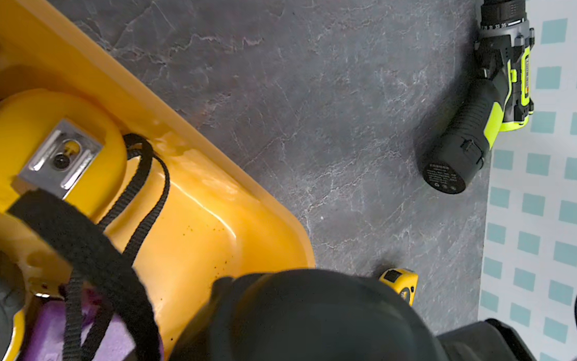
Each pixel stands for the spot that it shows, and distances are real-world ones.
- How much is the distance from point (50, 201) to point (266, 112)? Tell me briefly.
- Somewhere around 7.4 inches.
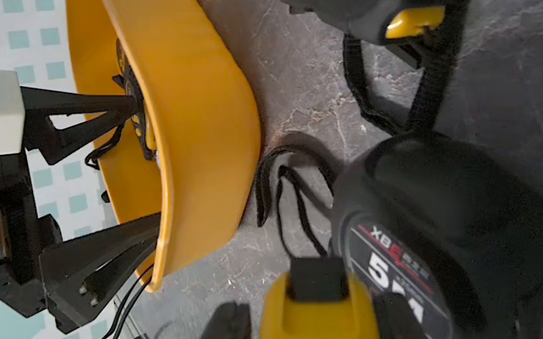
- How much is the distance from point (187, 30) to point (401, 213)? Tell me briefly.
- Somewhere around 7.5 inches.
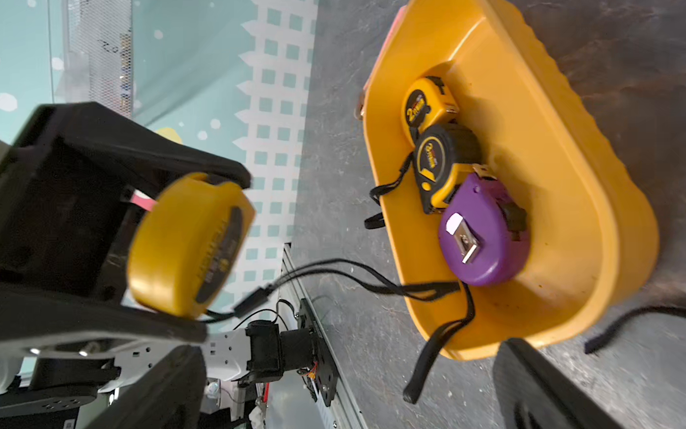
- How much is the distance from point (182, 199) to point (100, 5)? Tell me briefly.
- Somewhere around 21.9 inches.
